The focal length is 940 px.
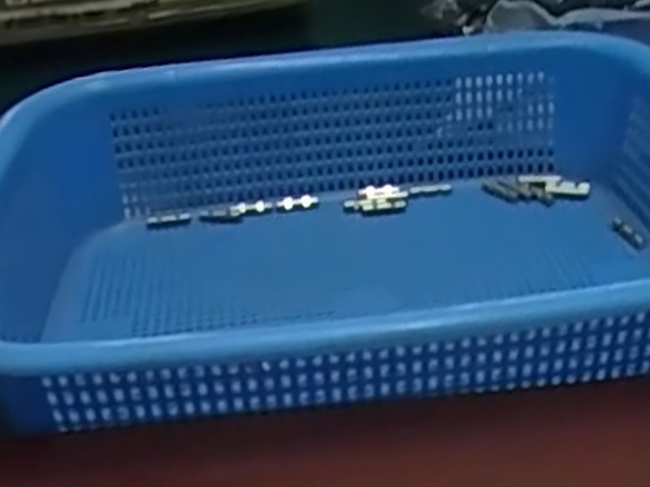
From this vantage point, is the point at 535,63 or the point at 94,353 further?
the point at 535,63

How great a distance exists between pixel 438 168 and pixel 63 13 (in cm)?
29.1

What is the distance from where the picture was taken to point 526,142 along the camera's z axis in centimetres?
44.6

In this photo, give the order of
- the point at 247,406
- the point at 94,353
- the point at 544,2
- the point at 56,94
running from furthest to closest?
the point at 544,2
the point at 56,94
the point at 247,406
the point at 94,353

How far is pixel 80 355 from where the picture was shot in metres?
0.255

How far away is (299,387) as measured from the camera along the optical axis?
281mm

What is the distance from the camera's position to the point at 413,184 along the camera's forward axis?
1.500 feet

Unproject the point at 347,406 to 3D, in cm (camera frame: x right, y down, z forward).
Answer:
(0.7, 4.8, 28.4)

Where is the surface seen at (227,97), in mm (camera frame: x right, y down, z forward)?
(-45, -66, 426)

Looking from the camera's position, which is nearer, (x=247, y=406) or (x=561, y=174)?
(x=247, y=406)

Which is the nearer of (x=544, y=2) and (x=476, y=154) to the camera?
(x=476, y=154)

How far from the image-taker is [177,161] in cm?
44.2

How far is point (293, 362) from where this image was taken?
0.274m

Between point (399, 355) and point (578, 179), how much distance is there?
203mm

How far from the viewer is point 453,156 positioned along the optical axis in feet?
1.476

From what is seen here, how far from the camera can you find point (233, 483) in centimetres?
27.5

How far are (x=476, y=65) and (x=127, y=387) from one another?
0.234m

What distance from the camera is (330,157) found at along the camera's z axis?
447 millimetres

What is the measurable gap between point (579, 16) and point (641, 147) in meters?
0.126

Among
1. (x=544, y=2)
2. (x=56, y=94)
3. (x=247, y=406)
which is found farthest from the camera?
(x=544, y=2)

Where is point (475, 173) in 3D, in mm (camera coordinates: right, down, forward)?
(73, -34, 454)

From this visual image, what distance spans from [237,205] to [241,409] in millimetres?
178

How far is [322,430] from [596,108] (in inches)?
8.77
